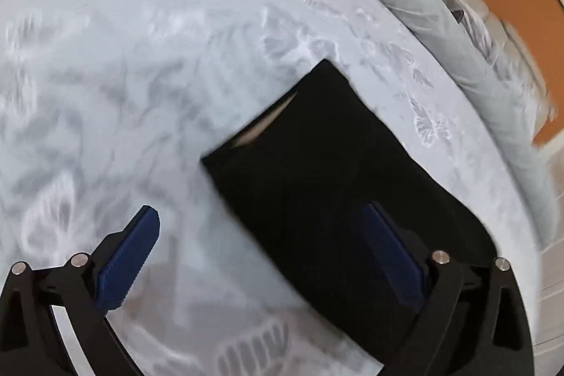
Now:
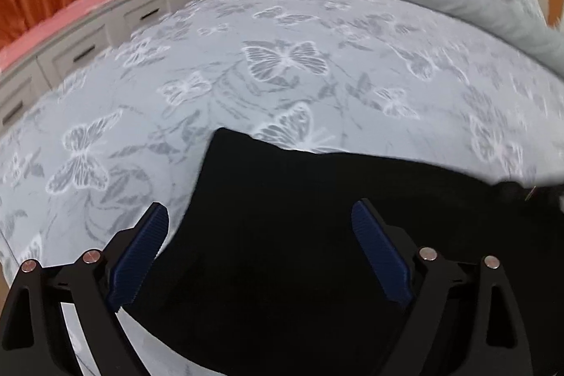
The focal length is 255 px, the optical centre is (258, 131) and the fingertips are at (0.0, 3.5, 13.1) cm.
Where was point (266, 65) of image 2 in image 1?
[280, 44]
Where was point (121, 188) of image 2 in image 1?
[44, 130]
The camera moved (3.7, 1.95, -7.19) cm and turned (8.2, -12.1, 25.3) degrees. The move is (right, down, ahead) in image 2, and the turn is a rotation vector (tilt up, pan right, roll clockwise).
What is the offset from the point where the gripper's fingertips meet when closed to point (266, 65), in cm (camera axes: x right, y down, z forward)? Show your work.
In image 1: (280, 44)
Lens distortion: small
Without the rotation = (280, 44) rotated by (-8.2, 12.1, -25.3) degrees = (301, 68)
Parallax in x = 301 - 266 = 35 px
Pixels from centre = 301 - 258 = 43 px
Depth = (focal length * move right - pixels from centre * move ahead) / parallax = (255 * 3.7 - 43 * (-7.19)) / 35 = (943.5 - (-309.17)) / 35 = 1252.67 / 35 = 35.8 cm
Right of the camera: about 1.1 cm
Down from the camera: about -9.5 cm
Offset = (right, down, depth) - fingertips = (1.1, -9.5, 35.8) - (0.0, 3.5, 13.1) = (1.1, -13.0, 22.7) cm
Between the fingers? no
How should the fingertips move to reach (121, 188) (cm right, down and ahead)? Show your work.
In image 1: (44, 130)
Lens distortion: too large to triangulate
Depth: about 22.3 cm
Right of the camera: about -13.7 cm
Down from the camera: about 5.7 cm
Offset = (right, down, depth) - fingertips = (-13.7, 5.7, 22.3) - (0.0, 3.5, 13.1) = (-13.7, 2.2, 9.2) cm
Between the fingers? no
